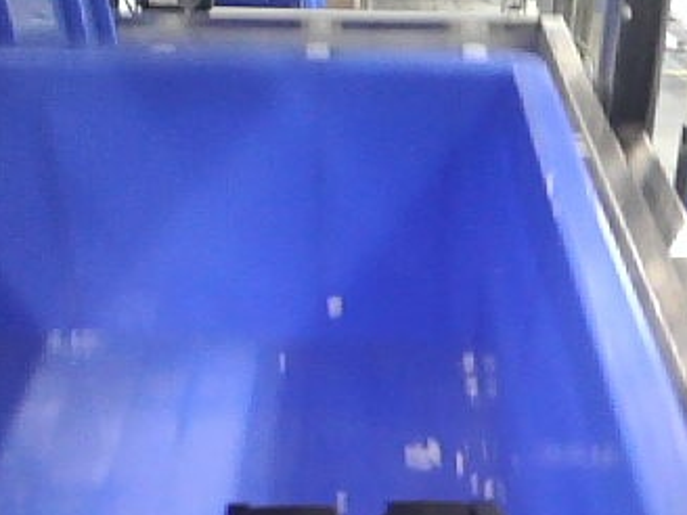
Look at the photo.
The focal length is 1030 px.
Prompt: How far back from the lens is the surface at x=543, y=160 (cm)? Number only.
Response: 41.5

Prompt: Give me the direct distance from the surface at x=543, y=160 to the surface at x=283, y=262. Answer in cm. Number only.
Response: 18.8

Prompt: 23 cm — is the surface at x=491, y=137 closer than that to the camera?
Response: nope

